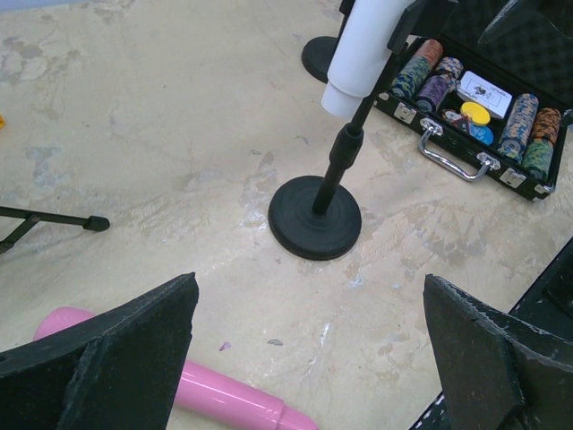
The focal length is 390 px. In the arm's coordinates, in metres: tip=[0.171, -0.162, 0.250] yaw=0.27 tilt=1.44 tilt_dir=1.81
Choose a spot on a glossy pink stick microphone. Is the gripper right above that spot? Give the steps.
Glossy pink stick microphone: pixel (212, 394)
Spot straight below the gripper: (258, 388)
Error right in the image ≈ -0.035 m
Error up in the image ≈ -0.008 m
Image right, in the arm's axes = (cos(yaw), sin(yaw)) = (cos(0.27), sin(0.27)) = (0.964, 0.267)
Image up, in the arm's axes = (-sin(yaw), cos(yaw)) = (-0.267, 0.964)
Move = error right * image right + error up * image up = -0.035 * (0.964, 0.267) + (-0.008) * (-0.267, 0.964) = (-0.032, -0.017) m
New position = tip + move = (0.171, -0.162) + (-0.032, -0.017) = (0.139, -0.179) m
Length of the move = sqrt((-0.032)^2 + (-0.017)^2) = 0.036 m
Lined up (within 0.02 m)? 0.036 >= 0.02, so no
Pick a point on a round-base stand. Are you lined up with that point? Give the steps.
Round-base stand: pixel (318, 236)
Spot straight below the gripper: (258, 388)
Error right in the image ≈ 0.051 m
Error up in the image ≈ 0.161 m
Image right, in the arm's axes = (cos(yaw), sin(yaw)) = (cos(0.27), sin(0.27)) = (0.964, 0.267)
Image up, in the arm's axes = (-sin(yaw), cos(yaw)) = (-0.267, 0.964)
Move = error right * image right + error up * image up = 0.051 * (0.964, 0.267) + 0.161 * (-0.267, 0.964) = (0.006, 0.169) m
New position = tip + move = (0.171, -0.162) + (0.006, 0.169) = (0.177, 0.007) m
Length of the move = sqrt(0.006^2 + 0.169^2) = 0.169 m
Lined up (within 0.02 m)? 0.169 >= 0.02, so no
